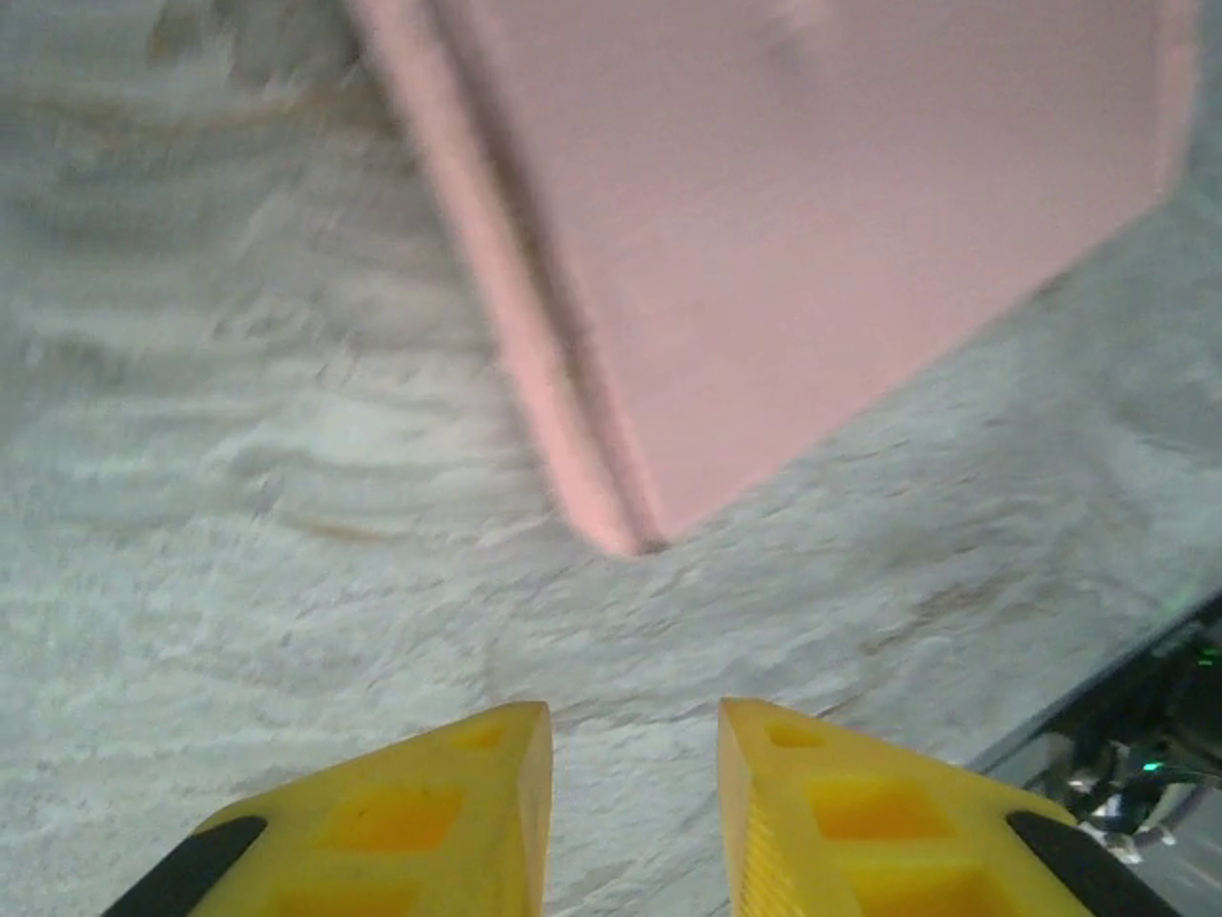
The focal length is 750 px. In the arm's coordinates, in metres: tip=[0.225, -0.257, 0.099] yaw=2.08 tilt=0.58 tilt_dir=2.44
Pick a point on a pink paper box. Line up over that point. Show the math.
Pink paper box: pixel (732, 211)
Spot straight below the gripper: (427, 540)
Error right in the picture ≈ 0.049 m
Error up in the picture ≈ 0.067 m
Picture right, in the arm's axes = (cos(yaw), sin(yaw)) = (cos(2.08), sin(2.08)) = (-0.487, 0.873)
Picture up, in the arm's axes = (-sin(yaw), cos(yaw)) = (-0.873, -0.487)
Move = error right * picture right + error up * picture up = 0.049 * (-0.487, 0.873) + 0.067 * (-0.873, -0.487) = (-0.082, 0.010) m
New position = tip + move = (0.225, -0.257) + (-0.082, 0.010) = (0.143, -0.247) m
Distance to move = sqrt((-0.082)^2 + 0.010^2) = 0.083 m
Lined up already (within 0.02 m)? 0.083 >= 0.02, so no
